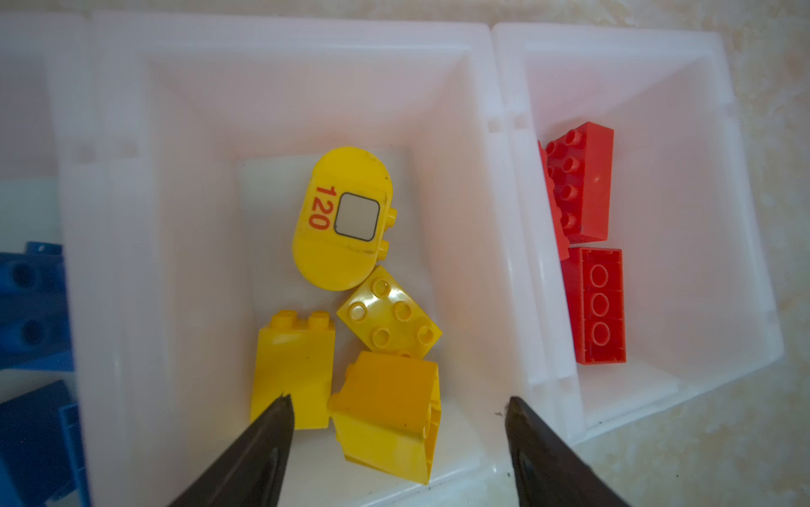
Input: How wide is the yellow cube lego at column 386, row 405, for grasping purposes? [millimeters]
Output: The yellow cube lego at column 386, row 405: about 48 mm.
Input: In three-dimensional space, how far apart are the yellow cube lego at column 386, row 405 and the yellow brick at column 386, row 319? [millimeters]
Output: About 38 mm apart.
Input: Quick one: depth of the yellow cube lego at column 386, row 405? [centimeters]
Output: Close to 11 cm.
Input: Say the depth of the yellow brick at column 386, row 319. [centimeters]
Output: That's 14 cm.
